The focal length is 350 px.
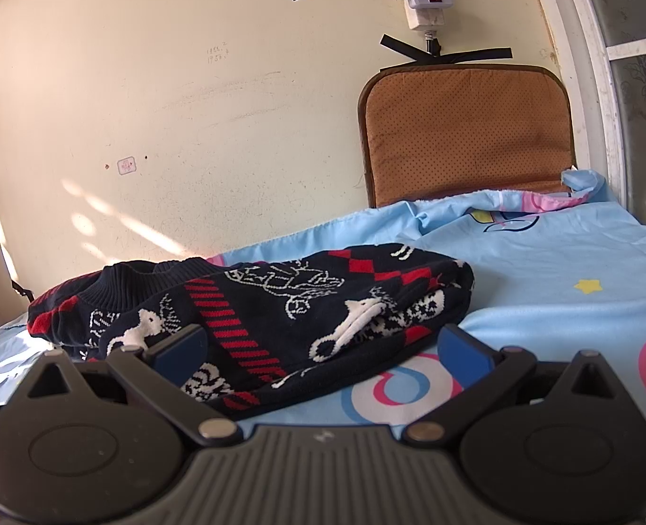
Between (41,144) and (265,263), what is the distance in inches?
20.54

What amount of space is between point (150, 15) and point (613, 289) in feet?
2.219

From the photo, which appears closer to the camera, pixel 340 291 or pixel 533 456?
pixel 533 456

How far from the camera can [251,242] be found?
0.517 meters

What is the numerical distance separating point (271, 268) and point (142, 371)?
0.214 metres

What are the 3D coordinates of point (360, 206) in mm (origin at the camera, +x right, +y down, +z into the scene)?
(54, -80, 501)

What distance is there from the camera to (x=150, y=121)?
457 millimetres

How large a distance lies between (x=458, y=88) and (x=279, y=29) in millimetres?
270

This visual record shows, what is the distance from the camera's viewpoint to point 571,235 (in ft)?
1.096

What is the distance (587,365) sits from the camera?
0.239ft

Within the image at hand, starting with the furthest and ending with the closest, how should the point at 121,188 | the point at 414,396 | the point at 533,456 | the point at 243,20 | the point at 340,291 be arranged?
the point at 121,188 → the point at 243,20 → the point at 340,291 → the point at 414,396 → the point at 533,456

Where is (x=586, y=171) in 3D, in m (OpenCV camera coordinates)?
(0.393, -0.129, 0.404)

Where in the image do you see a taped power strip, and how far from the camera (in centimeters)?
(422, 18), 38.8 centimeters

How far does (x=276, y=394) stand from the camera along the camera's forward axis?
203 mm

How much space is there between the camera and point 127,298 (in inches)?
9.68

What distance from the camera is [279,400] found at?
202 mm

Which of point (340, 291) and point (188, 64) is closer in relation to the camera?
point (340, 291)

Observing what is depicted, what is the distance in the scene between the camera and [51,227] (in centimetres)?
50.0
